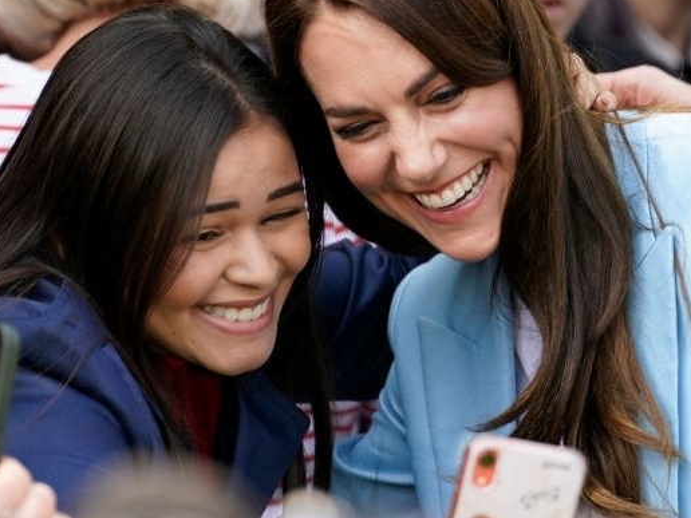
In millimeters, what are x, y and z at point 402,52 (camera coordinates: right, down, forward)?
(68, -245, 4598)

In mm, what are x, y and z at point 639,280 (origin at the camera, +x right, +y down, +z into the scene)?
(360, 26, 4730)

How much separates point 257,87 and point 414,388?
0.55 m

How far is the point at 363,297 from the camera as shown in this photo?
5.73 metres

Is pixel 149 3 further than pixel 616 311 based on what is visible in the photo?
Yes

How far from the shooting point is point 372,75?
183 inches

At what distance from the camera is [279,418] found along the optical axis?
16.6 feet

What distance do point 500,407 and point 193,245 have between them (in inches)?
20.7

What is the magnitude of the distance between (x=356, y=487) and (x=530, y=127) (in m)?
0.86

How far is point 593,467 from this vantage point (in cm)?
469

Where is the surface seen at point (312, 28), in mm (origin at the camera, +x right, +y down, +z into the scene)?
(-40, -282, 4741)

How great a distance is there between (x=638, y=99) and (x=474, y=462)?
5.62 ft

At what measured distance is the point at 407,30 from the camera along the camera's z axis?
454 centimetres

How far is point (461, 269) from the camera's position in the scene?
5174mm

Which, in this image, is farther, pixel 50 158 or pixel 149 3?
pixel 149 3

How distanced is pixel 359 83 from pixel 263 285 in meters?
0.30

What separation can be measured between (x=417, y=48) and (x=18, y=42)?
237 cm

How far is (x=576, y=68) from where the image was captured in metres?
4.90

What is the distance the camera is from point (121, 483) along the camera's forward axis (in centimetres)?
386

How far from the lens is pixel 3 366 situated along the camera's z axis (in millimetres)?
3279
